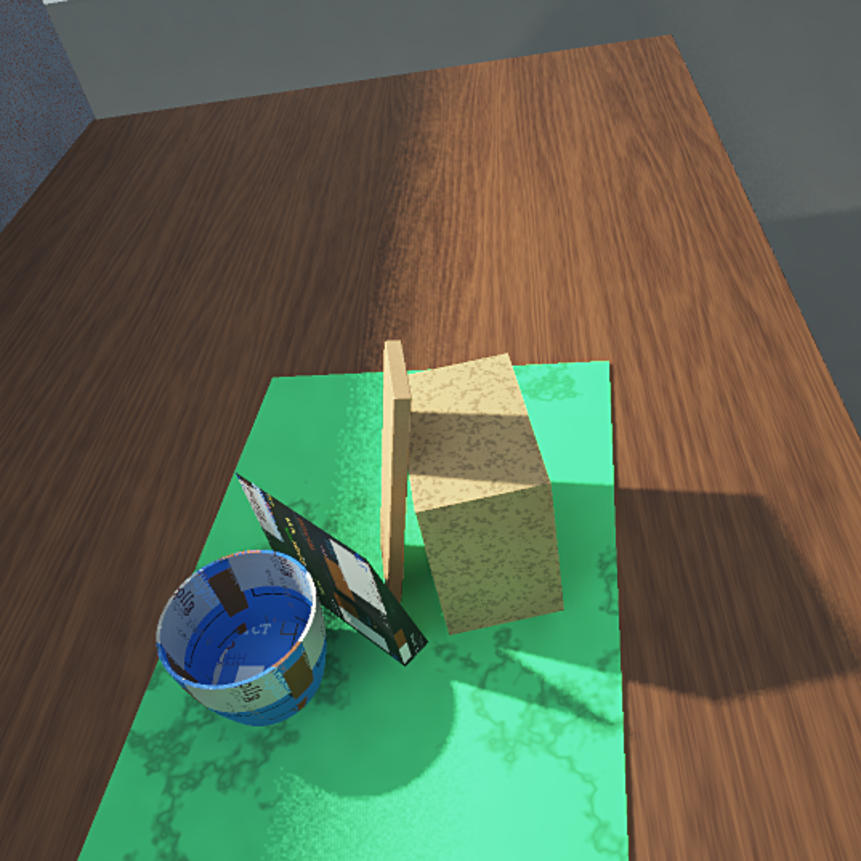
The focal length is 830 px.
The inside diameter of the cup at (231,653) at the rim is 3 inches.
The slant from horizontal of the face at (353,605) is 90°.
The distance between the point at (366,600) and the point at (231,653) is 4 inches.
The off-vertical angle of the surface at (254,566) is 4°.
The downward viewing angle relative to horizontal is 42°.
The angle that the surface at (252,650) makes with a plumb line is 90°.
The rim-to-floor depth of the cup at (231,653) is 2 inches.
